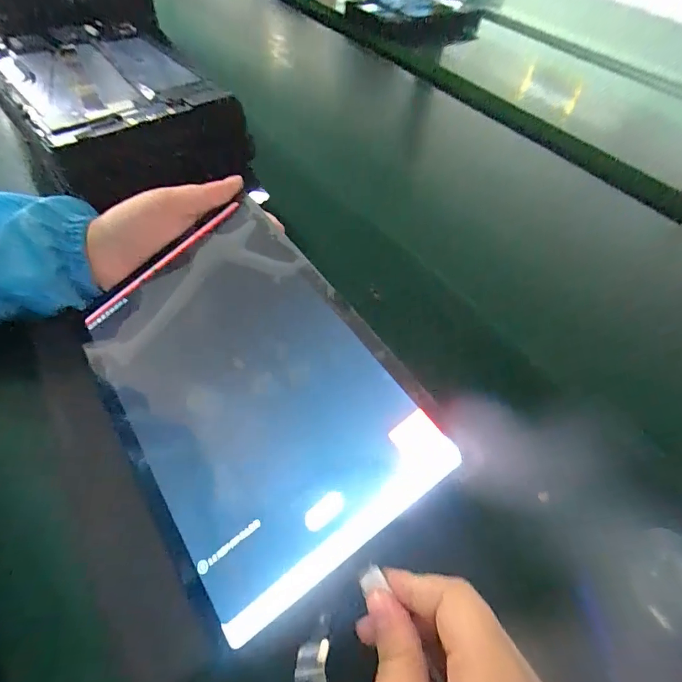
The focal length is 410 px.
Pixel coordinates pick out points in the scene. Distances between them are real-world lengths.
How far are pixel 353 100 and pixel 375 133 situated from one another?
127 mm

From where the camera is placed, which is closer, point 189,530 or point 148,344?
point 189,530

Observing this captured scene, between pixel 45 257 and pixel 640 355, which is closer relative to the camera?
pixel 45 257

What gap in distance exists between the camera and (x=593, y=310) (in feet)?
2.83

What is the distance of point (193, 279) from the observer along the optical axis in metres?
0.28

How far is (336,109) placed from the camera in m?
1.20

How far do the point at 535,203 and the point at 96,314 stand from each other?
27.72 inches

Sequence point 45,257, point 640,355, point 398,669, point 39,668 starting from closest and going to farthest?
1. point 398,669
2. point 39,668
3. point 45,257
4. point 640,355

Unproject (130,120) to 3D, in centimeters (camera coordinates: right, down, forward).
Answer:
(-16.0, -16.7, 31.1)

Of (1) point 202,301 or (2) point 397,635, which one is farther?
(1) point 202,301

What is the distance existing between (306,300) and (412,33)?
31.55 inches

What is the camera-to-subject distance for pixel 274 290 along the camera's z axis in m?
0.26

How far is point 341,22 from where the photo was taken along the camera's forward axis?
753mm

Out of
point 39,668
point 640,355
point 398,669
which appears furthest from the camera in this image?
point 640,355

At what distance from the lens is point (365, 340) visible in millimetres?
227

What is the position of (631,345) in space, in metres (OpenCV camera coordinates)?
(0.615, 0.010, 0.869)

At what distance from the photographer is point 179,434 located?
23.7 cm

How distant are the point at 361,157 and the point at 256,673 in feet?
4.61

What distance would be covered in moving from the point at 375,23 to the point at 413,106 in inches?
10.44

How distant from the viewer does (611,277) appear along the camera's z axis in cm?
81.0

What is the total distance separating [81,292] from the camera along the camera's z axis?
282 mm

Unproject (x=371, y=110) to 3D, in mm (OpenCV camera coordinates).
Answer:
(82, -615, 1093)

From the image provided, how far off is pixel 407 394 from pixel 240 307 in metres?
0.12
